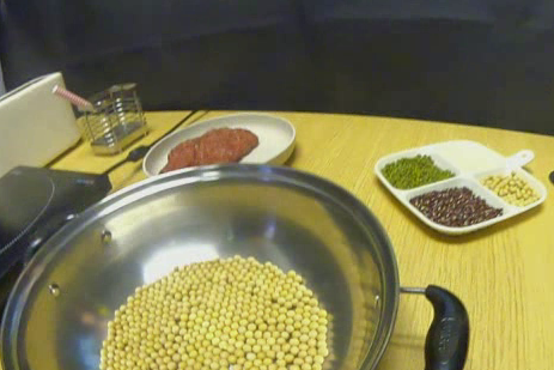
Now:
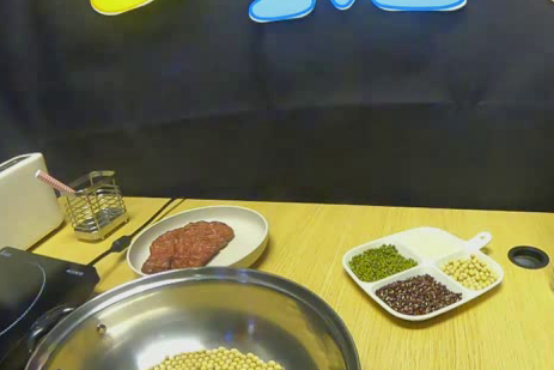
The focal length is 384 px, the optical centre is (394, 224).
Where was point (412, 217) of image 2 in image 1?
[448, 132]
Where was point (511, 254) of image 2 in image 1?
[552, 177]
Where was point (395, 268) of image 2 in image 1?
[431, 178]
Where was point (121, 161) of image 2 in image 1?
[143, 79]
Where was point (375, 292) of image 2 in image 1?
[409, 201]
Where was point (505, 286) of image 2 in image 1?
[547, 207]
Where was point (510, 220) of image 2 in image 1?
[550, 145]
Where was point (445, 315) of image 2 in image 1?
[484, 230]
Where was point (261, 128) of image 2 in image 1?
[293, 42]
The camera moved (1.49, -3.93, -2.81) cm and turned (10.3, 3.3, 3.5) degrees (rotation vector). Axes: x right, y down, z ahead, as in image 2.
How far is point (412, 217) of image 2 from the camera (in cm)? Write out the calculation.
Match in image 1: (448, 132)
Lens distortion: too large to triangulate
Depth ≈ 62.7 cm
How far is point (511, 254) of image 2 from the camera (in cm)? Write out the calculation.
Match in image 1: (552, 177)
Lens distortion: too large to triangulate
Depth ≈ 50.8 cm
